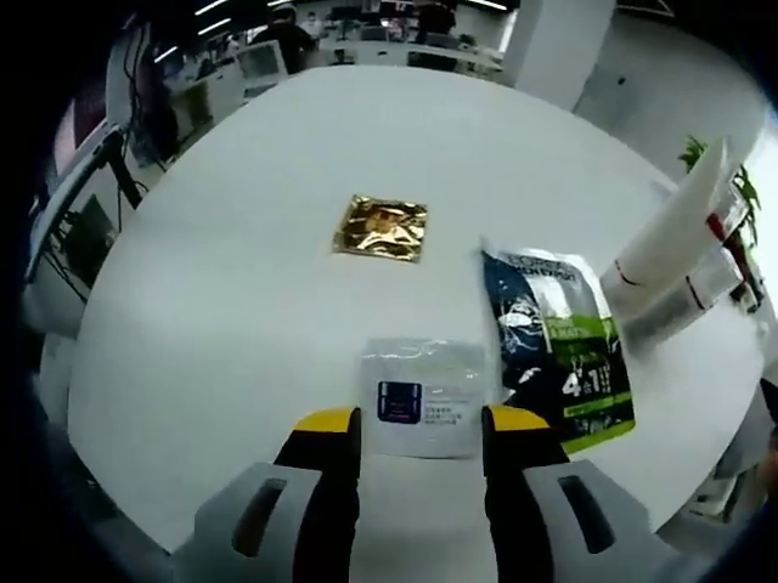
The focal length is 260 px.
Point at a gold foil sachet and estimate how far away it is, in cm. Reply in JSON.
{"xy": [377, 227], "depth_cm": 18.8}
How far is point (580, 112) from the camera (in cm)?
203.2
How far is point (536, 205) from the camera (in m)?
0.24
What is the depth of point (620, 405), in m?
0.13
